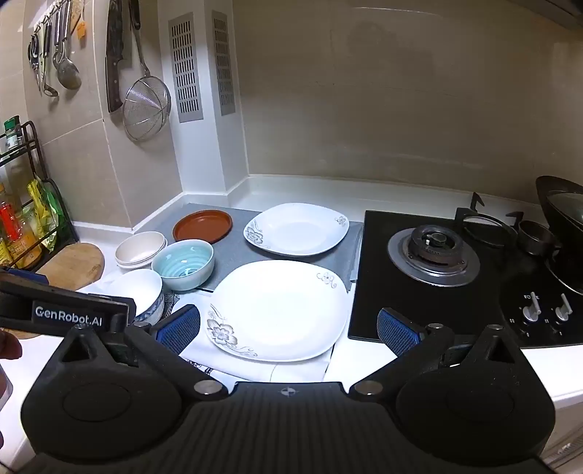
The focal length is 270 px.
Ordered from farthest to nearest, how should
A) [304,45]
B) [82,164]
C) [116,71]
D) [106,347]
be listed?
[304,45], [82,164], [116,71], [106,347]

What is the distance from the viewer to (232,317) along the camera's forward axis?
40.4cm

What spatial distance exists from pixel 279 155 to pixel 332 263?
16.38 inches

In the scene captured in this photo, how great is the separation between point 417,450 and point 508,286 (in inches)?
21.03

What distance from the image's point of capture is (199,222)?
2.217 feet

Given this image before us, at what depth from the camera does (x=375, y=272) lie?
0.474m

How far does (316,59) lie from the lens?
587mm

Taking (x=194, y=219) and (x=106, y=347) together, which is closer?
(x=106, y=347)

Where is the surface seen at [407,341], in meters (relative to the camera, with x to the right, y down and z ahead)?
(0.047, 0.038, 0.096)

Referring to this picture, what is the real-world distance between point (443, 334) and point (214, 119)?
2.233 feet

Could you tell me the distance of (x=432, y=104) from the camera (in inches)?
21.98

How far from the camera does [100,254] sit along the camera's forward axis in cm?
58.0

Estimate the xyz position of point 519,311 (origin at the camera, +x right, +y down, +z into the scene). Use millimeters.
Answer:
(403, 114, 338)

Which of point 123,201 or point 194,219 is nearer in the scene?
point 123,201

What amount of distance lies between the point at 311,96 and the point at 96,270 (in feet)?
2.270

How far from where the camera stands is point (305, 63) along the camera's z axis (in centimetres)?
60.2

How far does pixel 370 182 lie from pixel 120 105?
25.94 inches

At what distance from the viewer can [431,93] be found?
0.544m

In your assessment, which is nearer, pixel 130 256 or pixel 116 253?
pixel 116 253

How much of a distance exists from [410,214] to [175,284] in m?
0.567

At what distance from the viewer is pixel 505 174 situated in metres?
0.571

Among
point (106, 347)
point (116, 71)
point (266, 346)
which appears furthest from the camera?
point (116, 71)

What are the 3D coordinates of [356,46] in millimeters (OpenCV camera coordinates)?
(172, -502, 538)
